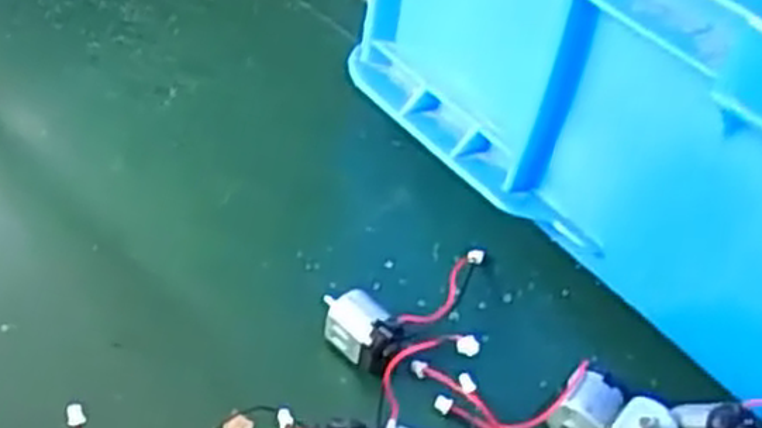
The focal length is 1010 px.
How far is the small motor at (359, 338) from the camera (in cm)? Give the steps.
Endpoints: (324, 296), (391, 356)
Physical size ≈ 2.9 cm
Size in pixels = sqrt((391 - 324)^2 + (356 - 296)^2) = 90 px
Depth = focal length * physical size / size in pixels = 1010 * 2.9 / 90 = 32.5 cm
